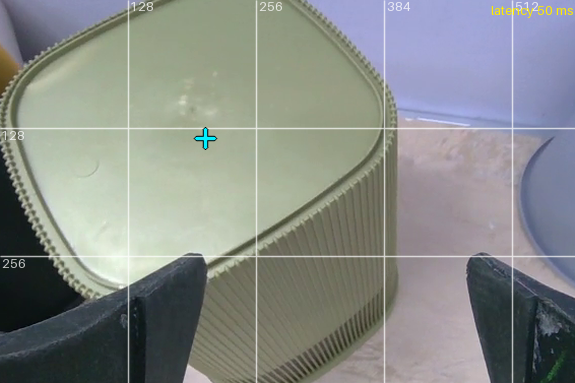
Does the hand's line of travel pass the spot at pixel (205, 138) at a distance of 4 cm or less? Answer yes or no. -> no
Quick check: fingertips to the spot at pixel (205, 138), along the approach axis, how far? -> ~10.2 cm
